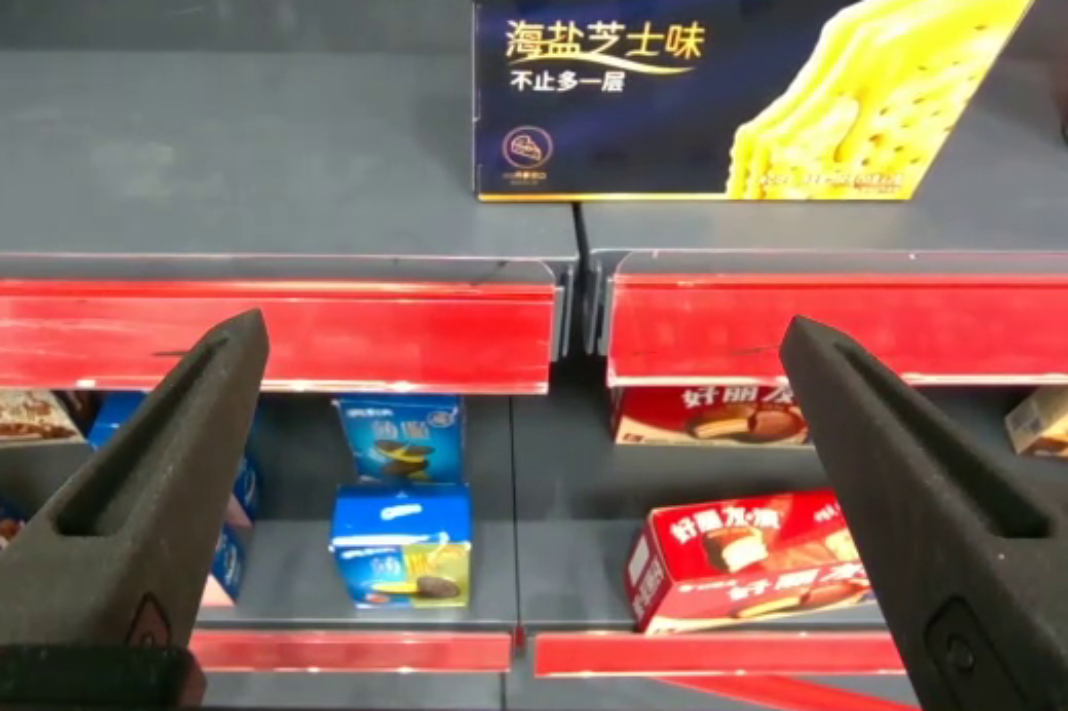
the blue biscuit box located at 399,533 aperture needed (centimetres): 10
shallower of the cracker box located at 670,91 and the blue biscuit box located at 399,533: cracker box
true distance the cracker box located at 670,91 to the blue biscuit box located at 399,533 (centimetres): 35
